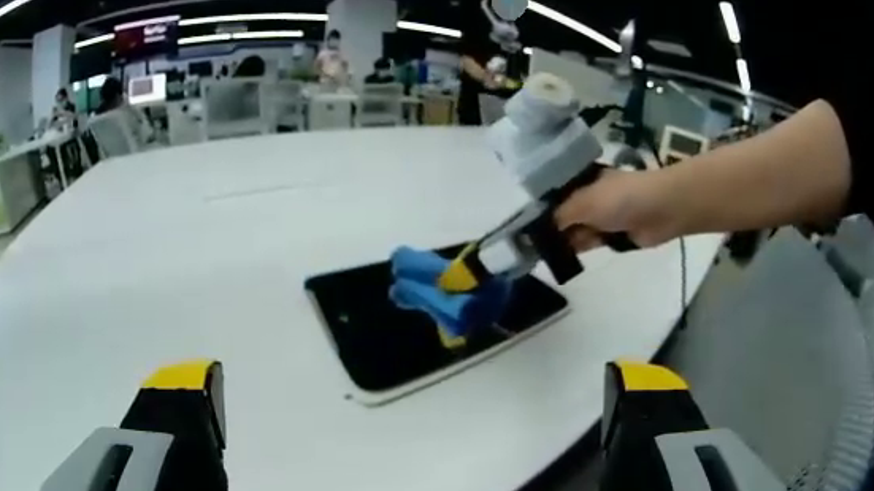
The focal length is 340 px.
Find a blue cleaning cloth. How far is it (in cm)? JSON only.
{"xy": [459, 312], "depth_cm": 28.0}
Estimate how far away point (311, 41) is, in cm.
452.7
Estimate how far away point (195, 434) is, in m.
0.060
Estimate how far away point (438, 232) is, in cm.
46.7
